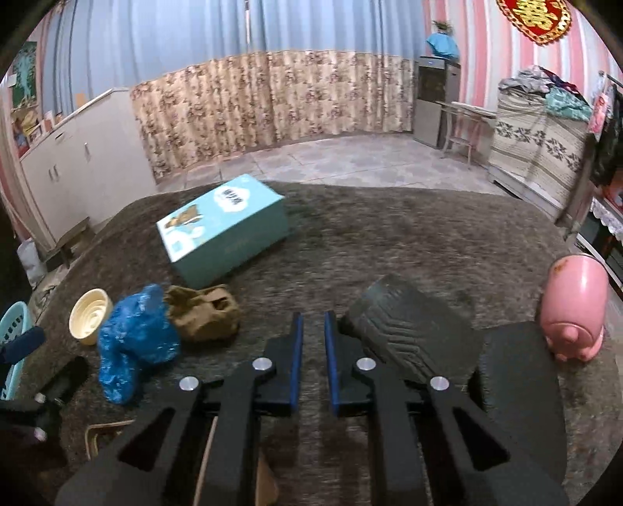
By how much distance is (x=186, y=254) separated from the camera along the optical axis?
163 millimetres

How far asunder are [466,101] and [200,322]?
2846mm

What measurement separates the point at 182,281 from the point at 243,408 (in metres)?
0.178

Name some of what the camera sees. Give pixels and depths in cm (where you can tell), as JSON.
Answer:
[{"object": "blue bag", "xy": [134, 338], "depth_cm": 11.7}, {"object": "teal box", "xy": [226, 228], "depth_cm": 17.7}, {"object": "pink piggy bank", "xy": [574, 307]}]

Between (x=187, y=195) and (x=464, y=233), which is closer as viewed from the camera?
(x=464, y=233)

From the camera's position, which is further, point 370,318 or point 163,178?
point 163,178

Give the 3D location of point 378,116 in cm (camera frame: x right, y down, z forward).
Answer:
(71.8, -149.9, 220.7)

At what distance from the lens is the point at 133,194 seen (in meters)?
1.281

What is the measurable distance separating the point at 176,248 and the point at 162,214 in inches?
6.08

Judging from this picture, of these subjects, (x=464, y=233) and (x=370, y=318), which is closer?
(x=370, y=318)

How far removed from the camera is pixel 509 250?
0.193 metres

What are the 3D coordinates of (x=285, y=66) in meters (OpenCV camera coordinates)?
(-0.229, -1.650, 1.605)

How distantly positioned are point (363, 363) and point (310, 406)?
0.246ft

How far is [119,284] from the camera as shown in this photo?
196mm

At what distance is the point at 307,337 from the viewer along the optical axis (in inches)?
6.28

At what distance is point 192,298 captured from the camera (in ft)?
0.459

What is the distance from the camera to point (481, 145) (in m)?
1.724

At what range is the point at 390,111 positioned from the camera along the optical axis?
2.177 metres
